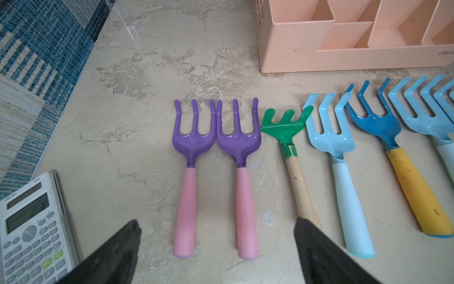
Q1. What planar move lines the claw up with the calculator, no forward motion, in cm? Reply in plain English.
A1. To point right at the calculator, I need to shift 23.7 centimetres left and 12.5 centimetres down.

Q2. From the wrist camera, does the glossy purple rake located at (191, 144) show up left or right of the gripper? Reply in plain English.
A2. The glossy purple rake located at (191, 144) lies to the gripper's left.

Q3. How far forward, along the gripper's axis, is the glossy purple rake located at (191, 144) from the tips of the jaws, in cm? Reply in plain English.
A3. Counting only the direction the gripper points, the glossy purple rake located at (191, 144) is ahead of the jaw tips by 16.3 centimetres.

Q4. Which way, up or down in the wrist camera picture, should the jaws move so they point straight at the peach file organiser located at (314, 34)? Reply in plain English.
A4. To point straight at the peach file organiser, the robot's hand shifts in its camera picture up.

Q5. The gripper must shift which way to line up with the peach file organiser, left or right? Reply in plain English.
A5. To center on the peach file organiser, the arm must translate right.

Q6. Report the depth value at the calculator. In cm, please. Reply in plain English.
A6. The calculator is at a depth of 20.7 centimetres.

